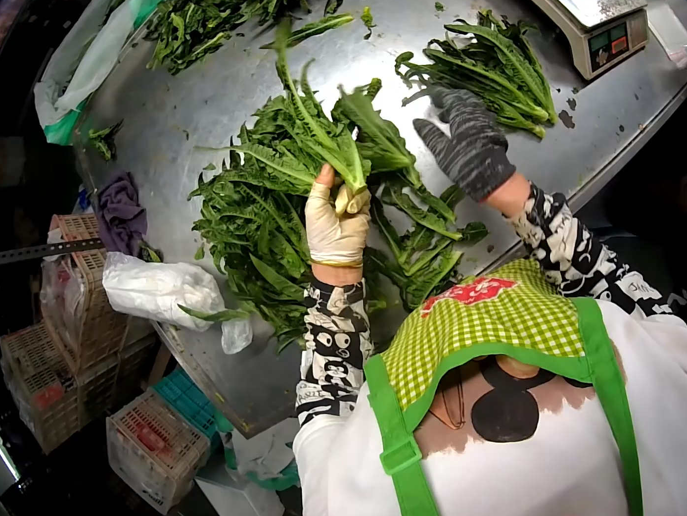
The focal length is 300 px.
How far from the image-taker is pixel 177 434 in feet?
3.501

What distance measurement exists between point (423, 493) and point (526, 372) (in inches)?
4.66

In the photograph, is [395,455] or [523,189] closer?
[395,455]

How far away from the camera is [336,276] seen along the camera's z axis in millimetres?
357

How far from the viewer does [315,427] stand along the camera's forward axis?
12.24 inches

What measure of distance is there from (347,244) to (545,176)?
0.361 m

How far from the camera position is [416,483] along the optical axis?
15.9cm

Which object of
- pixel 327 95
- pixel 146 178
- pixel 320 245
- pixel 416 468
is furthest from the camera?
pixel 146 178

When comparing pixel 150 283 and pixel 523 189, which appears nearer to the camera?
pixel 523 189

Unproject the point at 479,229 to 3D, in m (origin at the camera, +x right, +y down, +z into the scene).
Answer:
(0.214, -0.047, 0.446)

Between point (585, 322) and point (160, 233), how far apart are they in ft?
2.404

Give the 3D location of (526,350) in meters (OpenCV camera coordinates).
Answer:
(0.129, 0.065, 0.180)

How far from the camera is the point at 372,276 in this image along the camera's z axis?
1.619ft

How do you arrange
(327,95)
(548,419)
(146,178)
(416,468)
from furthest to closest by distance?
(146,178) > (327,95) > (416,468) > (548,419)

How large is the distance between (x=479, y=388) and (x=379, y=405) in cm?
8.4

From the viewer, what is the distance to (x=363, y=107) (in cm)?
43.4

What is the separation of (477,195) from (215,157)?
0.478 metres

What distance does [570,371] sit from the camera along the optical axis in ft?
0.517

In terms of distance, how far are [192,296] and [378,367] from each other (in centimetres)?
35.2

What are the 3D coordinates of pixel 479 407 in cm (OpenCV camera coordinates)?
(9.9, 11.0, 18.8)

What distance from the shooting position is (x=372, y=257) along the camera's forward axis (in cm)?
48.8

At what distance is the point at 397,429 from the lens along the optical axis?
0.669 ft

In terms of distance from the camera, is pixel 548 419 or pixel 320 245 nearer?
pixel 548 419
